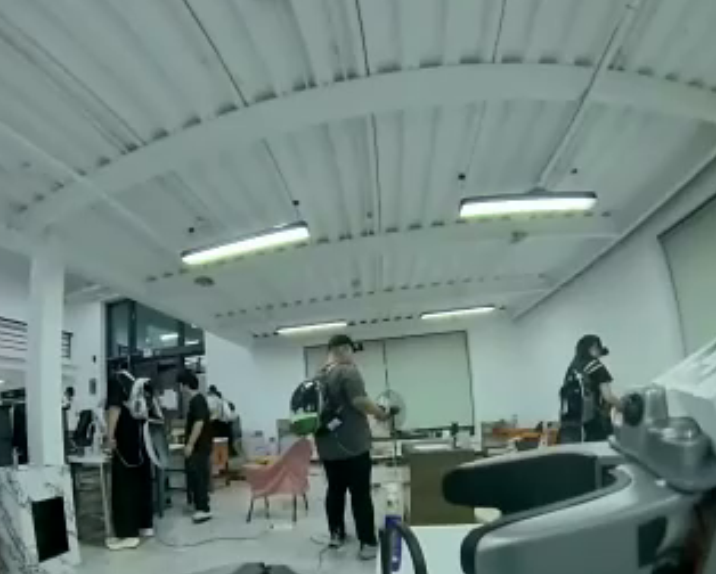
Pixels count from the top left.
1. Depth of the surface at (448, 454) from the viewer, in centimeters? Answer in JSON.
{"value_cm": 226.9}
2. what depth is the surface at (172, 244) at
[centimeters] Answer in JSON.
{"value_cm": 321.4}
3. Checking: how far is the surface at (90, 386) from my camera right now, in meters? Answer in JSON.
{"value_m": 3.798}
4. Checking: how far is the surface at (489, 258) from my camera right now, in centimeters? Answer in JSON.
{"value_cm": 455.9}
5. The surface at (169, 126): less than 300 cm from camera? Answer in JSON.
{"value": true}
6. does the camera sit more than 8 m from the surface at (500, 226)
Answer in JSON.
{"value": false}
